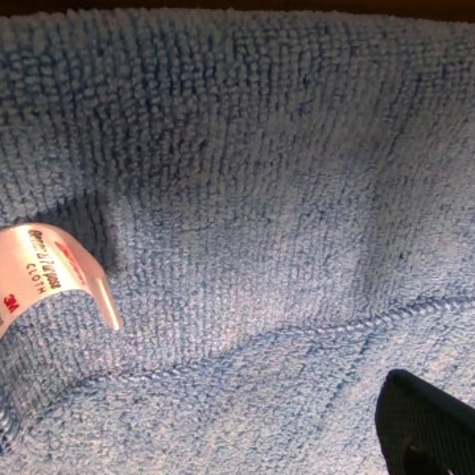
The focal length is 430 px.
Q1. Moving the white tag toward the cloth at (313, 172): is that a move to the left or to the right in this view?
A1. Right.

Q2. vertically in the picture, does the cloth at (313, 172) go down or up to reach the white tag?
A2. Down.

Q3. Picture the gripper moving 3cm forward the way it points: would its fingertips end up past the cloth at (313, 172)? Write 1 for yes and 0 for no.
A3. 1

